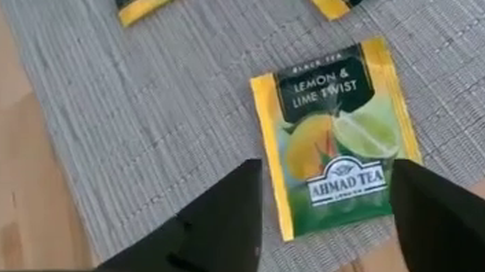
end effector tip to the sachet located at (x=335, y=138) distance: 3.3 in
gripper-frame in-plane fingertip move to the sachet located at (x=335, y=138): right by 0.3 in / down by 1.1 in
